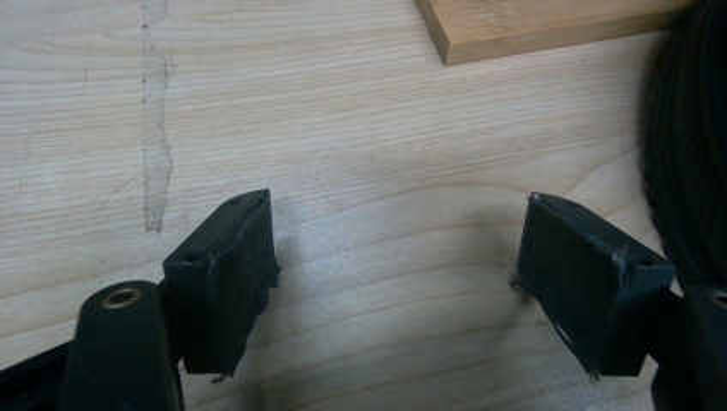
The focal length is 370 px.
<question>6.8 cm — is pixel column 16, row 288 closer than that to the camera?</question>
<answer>nope</answer>
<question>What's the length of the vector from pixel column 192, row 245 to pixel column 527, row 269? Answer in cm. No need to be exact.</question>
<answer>8 cm</answer>
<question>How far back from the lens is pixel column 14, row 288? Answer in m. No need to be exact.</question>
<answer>0.10 m</answer>
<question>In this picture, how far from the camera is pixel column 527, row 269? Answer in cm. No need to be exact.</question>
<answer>9 cm</answer>
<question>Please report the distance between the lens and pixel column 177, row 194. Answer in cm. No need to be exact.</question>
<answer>12 cm</answer>
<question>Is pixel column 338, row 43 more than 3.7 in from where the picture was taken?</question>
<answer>yep</answer>
